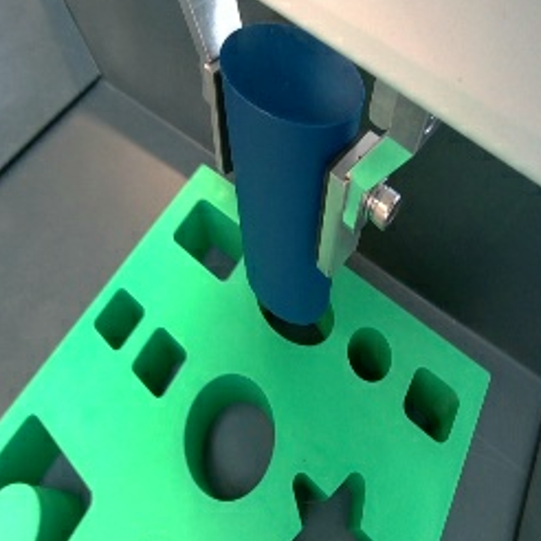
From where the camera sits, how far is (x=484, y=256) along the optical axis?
0.235 m

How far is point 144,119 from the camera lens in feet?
1.231

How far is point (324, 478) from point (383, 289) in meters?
0.137

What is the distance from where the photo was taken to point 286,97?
12.1 cm

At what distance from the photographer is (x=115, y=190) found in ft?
1.110

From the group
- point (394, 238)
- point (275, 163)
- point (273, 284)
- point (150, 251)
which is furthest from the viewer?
point (394, 238)

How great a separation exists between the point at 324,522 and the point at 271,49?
209 mm

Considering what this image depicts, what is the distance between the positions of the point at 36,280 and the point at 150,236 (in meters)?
0.133

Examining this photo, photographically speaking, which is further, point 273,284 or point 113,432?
point 113,432

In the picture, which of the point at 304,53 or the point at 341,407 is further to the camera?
the point at 341,407

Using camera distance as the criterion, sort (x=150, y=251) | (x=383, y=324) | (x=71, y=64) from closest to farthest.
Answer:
1. (x=383, y=324)
2. (x=150, y=251)
3. (x=71, y=64)

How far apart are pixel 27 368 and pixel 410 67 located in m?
0.314

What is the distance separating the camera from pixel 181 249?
0.247 m

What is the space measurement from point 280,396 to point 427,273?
144mm

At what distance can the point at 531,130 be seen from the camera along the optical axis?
6.2 centimetres

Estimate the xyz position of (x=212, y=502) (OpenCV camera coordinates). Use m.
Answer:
(-0.031, 0.094, 0.184)

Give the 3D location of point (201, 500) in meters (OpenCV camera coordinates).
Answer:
(-0.037, 0.093, 0.185)

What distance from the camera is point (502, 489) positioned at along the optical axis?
22.4cm

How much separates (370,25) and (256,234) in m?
0.088

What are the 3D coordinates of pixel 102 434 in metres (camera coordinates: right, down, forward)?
(-0.099, 0.072, 0.200)

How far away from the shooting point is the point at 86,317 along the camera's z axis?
9.06 inches

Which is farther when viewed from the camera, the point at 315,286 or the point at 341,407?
the point at 341,407

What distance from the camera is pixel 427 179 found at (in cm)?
23.6
